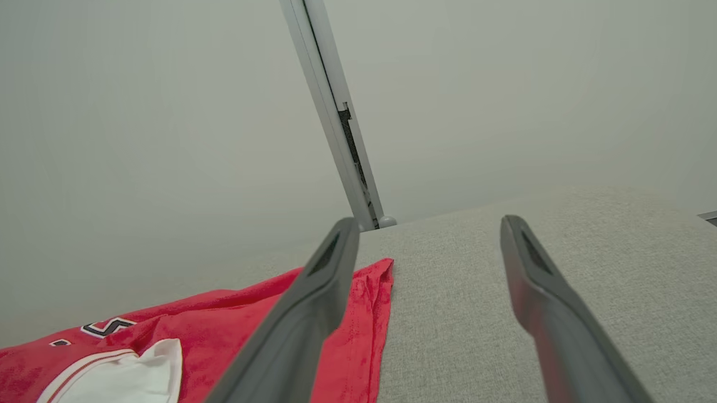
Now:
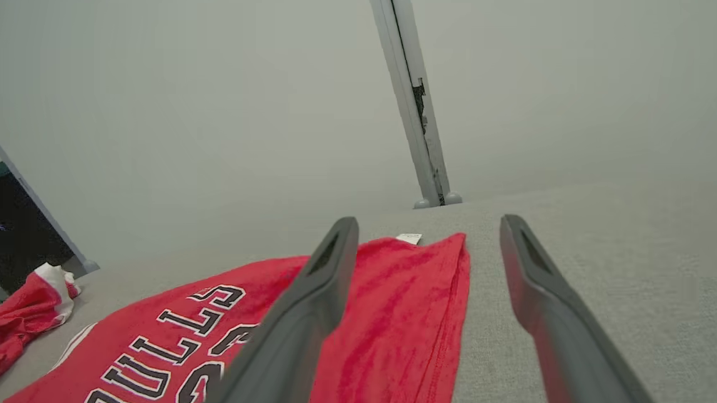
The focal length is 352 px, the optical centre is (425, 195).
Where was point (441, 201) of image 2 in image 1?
[375, 225]
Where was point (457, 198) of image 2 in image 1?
[391, 221]
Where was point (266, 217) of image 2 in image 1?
[182, 254]
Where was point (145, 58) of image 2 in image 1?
[35, 83]
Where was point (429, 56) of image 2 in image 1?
[353, 80]
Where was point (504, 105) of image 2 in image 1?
[430, 128]
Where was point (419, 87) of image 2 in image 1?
[345, 111]
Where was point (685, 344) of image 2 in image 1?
hidden
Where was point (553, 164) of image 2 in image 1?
[481, 183]
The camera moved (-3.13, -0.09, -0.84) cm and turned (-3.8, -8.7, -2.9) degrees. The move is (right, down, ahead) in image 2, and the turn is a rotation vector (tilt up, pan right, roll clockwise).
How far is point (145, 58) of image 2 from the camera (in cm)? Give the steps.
Same point in image 1: (35, 83)
Lens distortion: too large to triangulate
Depth ~ 69.2 cm
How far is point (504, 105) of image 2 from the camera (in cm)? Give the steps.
Same point in image 1: (430, 128)
Lens distortion: small
With the camera's turn undone = (430, 128) rotated by (3.8, 8.7, 2.9) degrees = (489, 104)
Parallax in x = 489 - 504 = -15 px
Pixels from centre = 489 - 425 = 64 px
Depth = (focal length * move right - pixels from centre * move ahead) / parallax = (352 * (-3.13) - 64 * (-0.84)) / (-15) = (-1101.76 - (-53.76)) / (-15) = -1048 / (-15) = 69.9 cm
